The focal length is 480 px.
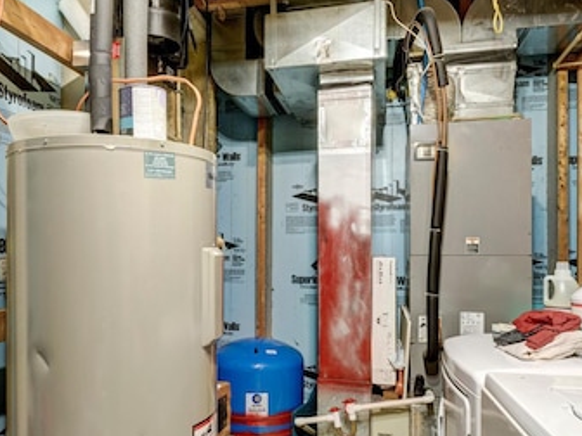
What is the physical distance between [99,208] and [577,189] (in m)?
2.84

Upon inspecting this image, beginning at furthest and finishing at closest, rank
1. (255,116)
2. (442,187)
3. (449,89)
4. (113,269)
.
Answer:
1. (255,116)
2. (449,89)
3. (442,187)
4. (113,269)

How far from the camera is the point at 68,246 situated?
123cm

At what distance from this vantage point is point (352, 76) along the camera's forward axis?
8.76 ft

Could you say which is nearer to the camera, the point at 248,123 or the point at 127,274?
the point at 127,274

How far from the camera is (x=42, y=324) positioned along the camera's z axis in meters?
1.23

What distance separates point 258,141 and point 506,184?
5.44ft

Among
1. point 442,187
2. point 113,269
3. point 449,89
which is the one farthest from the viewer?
point 449,89

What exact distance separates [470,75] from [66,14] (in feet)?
7.20

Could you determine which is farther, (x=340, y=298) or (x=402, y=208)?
(x=402, y=208)

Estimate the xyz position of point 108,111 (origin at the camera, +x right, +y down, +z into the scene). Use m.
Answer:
(-0.58, -0.33, 1.53)

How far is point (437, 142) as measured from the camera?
2564 mm

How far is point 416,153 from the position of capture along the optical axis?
2594 millimetres

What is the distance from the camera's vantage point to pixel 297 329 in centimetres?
334

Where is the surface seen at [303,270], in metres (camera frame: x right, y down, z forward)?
(0.08, 0.38, 3.36)

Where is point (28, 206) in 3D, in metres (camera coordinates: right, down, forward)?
(-0.70, -0.03, 1.26)

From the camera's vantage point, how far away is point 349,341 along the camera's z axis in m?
2.58

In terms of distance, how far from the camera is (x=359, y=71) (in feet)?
8.71

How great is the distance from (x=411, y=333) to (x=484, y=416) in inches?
51.7

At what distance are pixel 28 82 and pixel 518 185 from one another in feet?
7.53

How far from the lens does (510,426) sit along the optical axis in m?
1.05

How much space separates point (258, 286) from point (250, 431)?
113cm

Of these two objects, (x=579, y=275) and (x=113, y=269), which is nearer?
(x=113, y=269)
